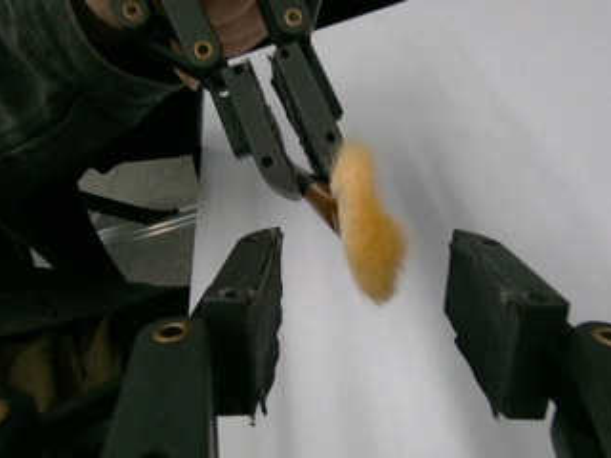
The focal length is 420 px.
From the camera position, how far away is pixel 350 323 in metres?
0.231

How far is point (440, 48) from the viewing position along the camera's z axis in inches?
14.84

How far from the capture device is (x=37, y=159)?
29.1 centimetres

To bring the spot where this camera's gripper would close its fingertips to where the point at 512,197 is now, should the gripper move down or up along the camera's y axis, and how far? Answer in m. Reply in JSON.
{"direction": "up", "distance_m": 0.026}

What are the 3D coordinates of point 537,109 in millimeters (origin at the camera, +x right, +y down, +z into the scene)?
(168, -86, 291)

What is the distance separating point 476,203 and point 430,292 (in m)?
0.070

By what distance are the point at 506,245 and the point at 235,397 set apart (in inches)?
7.93

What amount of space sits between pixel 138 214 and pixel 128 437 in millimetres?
1263

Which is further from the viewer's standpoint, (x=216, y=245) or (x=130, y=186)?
(x=130, y=186)

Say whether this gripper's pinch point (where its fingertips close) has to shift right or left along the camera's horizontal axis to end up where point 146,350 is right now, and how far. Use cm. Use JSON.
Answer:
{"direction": "left", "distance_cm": 4.0}

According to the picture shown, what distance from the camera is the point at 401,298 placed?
9.08 inches

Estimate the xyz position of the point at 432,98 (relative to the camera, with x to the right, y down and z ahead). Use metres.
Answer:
(0.105, -0.107, 0.336)

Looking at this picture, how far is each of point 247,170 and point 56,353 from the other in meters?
0.218

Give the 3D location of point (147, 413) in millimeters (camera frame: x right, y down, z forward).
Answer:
(-21, 24, 55)

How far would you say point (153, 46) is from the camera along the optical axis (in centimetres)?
13.5

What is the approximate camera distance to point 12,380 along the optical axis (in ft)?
1.037

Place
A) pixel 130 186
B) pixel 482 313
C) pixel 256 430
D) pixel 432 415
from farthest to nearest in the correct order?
pixel 130 186, pixel 256 430, pixel 432 415, pixel 482 313

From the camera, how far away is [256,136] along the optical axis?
0.388ft

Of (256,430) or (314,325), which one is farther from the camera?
(314,325)

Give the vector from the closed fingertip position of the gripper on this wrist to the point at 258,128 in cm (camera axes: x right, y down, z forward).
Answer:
(-2.7, -3.5, 0.6)

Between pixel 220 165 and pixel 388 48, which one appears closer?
pixel 220 165

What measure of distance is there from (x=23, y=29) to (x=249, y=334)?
240 millimetres

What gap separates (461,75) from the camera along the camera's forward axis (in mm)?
344

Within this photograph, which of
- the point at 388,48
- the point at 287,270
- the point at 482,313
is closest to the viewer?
the point at 482,313

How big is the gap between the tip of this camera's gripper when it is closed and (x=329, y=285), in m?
0.143

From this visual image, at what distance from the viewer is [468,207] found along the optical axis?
0.256 m

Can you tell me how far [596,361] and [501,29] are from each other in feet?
1.305
